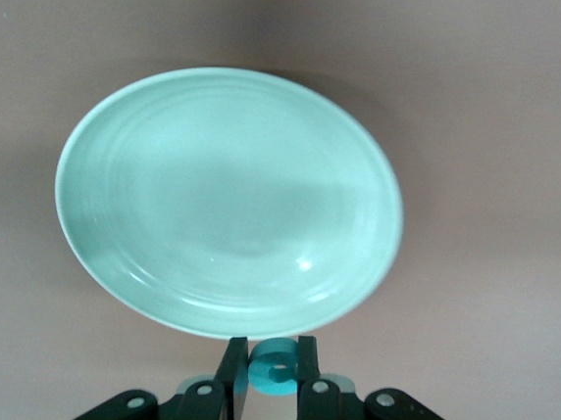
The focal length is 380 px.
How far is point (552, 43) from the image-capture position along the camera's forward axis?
0.18 m

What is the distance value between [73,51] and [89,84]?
17mm

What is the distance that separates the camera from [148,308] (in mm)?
268

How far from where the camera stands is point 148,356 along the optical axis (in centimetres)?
34.1

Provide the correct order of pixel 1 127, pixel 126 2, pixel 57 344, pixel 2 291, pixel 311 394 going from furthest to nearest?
1. pixel 57 344
2. pixel 2 291
3. pixel 1 127
4. pixel 126 2
5. pixel 311 394

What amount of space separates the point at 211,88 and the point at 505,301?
272mm

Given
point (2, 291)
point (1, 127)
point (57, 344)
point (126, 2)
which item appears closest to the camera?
point (126, 2)

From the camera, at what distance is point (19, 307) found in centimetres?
30.5

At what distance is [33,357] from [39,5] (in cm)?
30.1

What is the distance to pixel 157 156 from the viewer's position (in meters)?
0.22

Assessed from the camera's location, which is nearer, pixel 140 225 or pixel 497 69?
pixel 497 69

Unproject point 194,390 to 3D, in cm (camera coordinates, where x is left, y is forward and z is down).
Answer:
(2.6, 11.7, 5.6)

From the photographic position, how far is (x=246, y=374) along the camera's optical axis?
0.15 meters

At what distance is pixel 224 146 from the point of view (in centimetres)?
21.4

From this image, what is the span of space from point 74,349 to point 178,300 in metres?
0.14

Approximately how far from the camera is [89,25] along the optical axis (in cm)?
18.5

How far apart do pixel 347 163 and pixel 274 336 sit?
140mm

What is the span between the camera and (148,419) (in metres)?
0.11

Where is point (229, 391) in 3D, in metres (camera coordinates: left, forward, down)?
(0.017, 0.125, 0.060)

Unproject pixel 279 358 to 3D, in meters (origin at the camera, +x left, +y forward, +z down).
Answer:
(0.001, 0.148, 0.058)

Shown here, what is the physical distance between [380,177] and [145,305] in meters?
0.18

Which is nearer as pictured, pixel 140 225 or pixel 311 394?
pixel 311 394

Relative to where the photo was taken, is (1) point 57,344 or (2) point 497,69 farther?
(1) point 57,344
